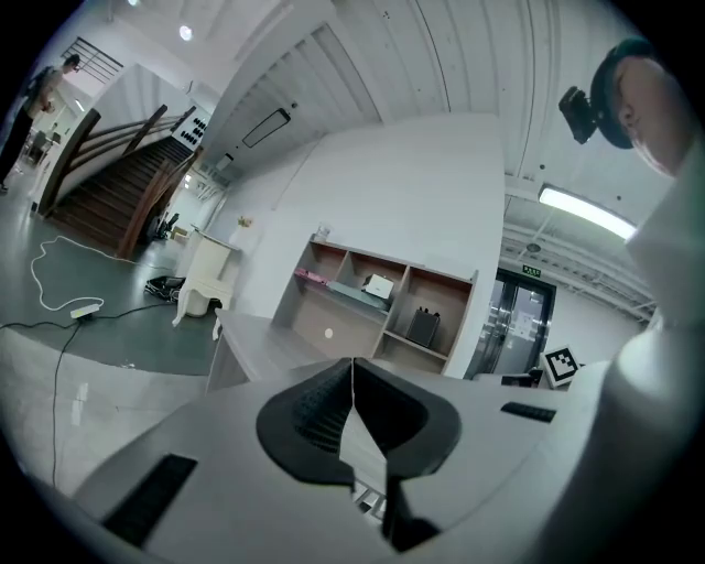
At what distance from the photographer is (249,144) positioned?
1903 millimetres

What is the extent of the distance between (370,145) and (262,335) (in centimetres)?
167.9

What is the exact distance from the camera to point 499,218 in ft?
2.042

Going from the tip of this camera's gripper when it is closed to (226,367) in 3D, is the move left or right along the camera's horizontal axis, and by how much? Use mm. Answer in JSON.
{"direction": "left", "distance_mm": 672}

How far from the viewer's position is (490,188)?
677 mm

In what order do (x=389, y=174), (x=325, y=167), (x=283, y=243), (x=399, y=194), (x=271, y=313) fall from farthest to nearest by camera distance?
(x=325, y=167), (x=283, y=243), (x=271, y=313), (x=389, y=174), (x=399, y=194)

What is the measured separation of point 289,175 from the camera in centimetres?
181.2

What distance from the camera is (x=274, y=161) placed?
95.12 inches

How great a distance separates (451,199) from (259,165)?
3.836m

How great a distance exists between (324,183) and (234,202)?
269.4 centimetres

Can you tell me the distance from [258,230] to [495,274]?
2.053 metres

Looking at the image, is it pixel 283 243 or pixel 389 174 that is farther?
pixel 283 243

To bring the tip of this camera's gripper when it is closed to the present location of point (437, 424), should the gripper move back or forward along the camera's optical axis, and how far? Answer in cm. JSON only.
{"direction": "back", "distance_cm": 6.4}

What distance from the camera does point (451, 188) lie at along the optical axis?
2.587 ft

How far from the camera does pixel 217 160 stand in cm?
306.5

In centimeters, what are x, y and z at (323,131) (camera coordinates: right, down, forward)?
(-36.8, -197.5, 177.1)

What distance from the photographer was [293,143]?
2.131 meters

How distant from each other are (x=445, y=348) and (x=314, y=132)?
2758mm

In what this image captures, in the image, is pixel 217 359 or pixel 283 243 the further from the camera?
pixel 283 243

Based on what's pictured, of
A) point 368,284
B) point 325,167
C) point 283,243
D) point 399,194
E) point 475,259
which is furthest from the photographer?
point 325,167

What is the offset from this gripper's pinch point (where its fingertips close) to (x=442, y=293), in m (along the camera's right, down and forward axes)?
(0.388, 0.008, 0.558)

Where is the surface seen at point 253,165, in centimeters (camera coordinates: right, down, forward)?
(-219.4, -257.8, 301.9)

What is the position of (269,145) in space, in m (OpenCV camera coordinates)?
(-1.439, -2.361, 2.294)

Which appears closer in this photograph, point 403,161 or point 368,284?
point 368,284

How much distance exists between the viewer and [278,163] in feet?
7.380

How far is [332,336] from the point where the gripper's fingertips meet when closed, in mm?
794

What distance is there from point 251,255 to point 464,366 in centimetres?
189.9
